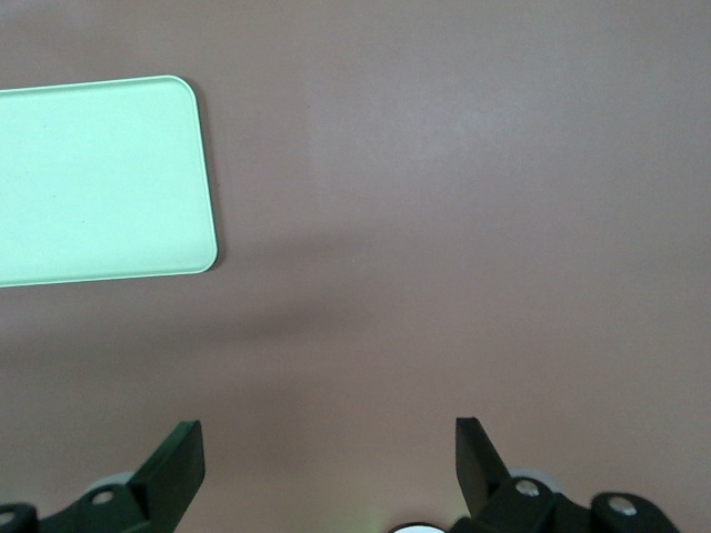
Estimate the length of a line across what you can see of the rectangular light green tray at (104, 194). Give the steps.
Real size: about 26.7 cm
Edges: (95, 82), (109, 277)
Size in the image = sqrt((109 - 95)^2 + (277 - 82)^2) = 196 px
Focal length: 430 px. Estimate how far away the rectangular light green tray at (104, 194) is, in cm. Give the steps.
Depth = focal length * real size / size in the image = 430 * 26.7 / 196 = 58.6 cm
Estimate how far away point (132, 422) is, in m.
0.68
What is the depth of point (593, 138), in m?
0.56
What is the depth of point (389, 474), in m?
0.68
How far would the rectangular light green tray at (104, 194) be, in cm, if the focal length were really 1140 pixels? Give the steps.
Depth = focal length * real size / size in the image = 1140 * 26.7 / 196 = 155.3 cm
